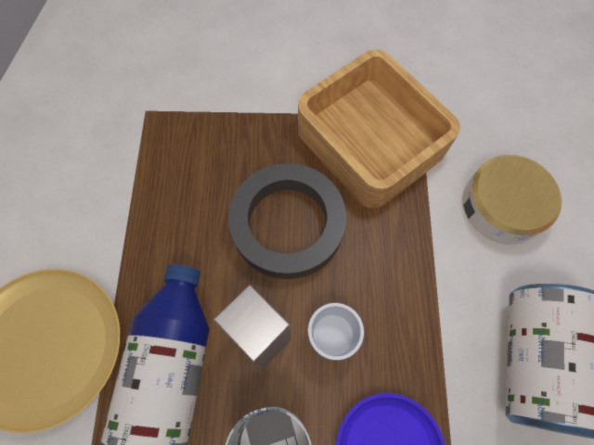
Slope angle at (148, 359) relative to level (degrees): 4
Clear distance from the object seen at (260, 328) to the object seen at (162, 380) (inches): 0.6
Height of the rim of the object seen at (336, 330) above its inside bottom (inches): 1.2
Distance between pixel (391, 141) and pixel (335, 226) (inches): 4.7
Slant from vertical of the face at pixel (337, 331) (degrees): 90
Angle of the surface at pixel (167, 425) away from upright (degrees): 50
